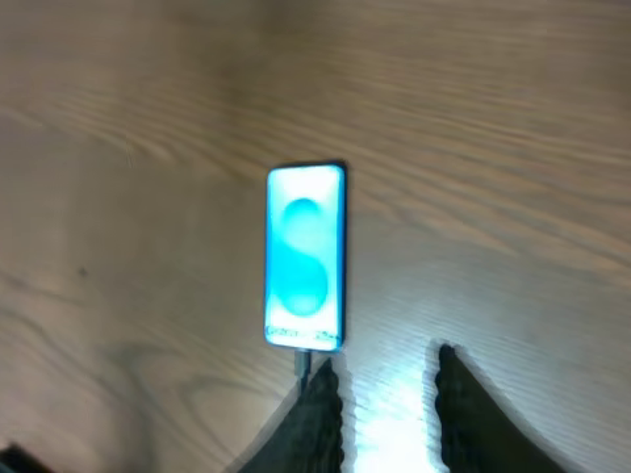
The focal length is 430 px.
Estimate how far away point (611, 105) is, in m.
0.293
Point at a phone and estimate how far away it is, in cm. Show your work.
Position in the image: (306, 185)
Endpoints: (303, 348), (307, 163)
Apparent size = √((307 − 303)² + (348 − 163)²) = 185 px
True size ≈ 15.9 cm
Depth = focal length × true size ÷ apparent size = 430 × 15.9 ÷ 185 = 37.0 cm
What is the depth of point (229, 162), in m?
0.409
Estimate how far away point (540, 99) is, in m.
0.310
